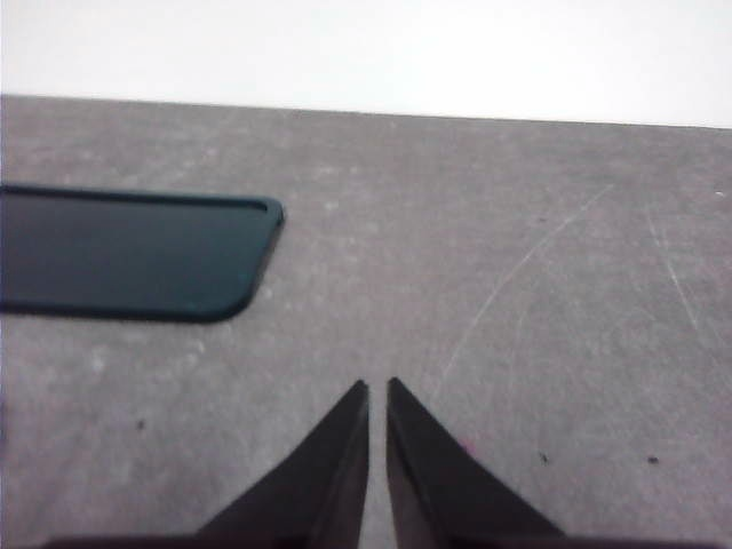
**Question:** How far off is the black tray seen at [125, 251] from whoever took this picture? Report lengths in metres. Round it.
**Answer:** 0.38 metres.

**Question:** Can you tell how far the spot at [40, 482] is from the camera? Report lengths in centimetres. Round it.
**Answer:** Approximately 23 centimetres.

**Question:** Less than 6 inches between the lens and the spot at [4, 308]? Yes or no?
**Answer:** no

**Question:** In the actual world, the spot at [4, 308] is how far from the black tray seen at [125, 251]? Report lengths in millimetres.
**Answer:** That's roughly 84 millimetres.

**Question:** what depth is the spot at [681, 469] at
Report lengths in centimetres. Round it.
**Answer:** It's about 24 centimetres away.

